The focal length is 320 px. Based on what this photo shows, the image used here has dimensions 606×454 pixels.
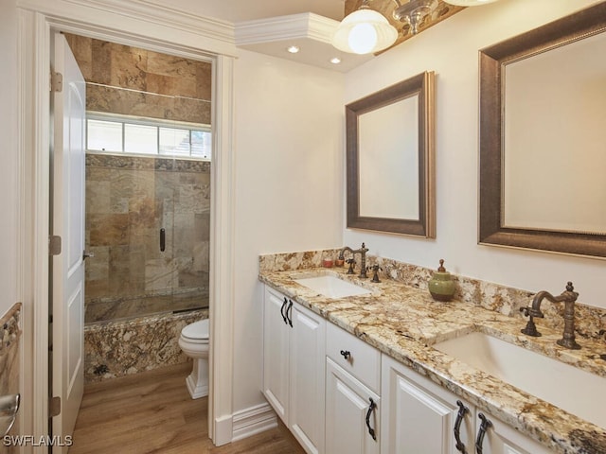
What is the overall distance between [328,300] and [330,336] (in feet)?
0.55

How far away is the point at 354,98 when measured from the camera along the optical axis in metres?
2.05

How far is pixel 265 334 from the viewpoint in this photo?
1.87 m

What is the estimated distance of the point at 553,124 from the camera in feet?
3.60

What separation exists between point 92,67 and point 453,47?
2546mm

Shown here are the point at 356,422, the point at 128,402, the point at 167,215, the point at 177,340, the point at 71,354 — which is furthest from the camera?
the point at 167,215

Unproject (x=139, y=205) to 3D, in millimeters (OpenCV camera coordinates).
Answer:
(-1622, -212, 3141)

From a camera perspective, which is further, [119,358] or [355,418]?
[119,358]

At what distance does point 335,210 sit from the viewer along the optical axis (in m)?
2.16

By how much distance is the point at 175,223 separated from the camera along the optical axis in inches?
130

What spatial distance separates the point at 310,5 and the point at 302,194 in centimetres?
103

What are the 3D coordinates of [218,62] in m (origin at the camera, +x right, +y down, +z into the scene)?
(-0.48, -0.92, 1.78)

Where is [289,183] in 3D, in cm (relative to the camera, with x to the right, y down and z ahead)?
(-9, -28, 199)

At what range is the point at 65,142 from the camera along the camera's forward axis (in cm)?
159

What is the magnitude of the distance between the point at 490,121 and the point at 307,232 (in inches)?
45.9

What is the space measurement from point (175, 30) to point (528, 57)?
1627 millimetres

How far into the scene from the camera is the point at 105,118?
2.91 metres

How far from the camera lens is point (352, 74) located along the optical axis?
81.5 inches

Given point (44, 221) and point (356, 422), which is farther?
point (44, 221)

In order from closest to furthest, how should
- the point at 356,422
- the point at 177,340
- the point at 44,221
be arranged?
the point at 356,422, the point at 44,221, the point at 177,340

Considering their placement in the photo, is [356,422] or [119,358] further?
[119,358]

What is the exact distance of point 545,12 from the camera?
3.67 ft

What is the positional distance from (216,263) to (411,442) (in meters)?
1.28
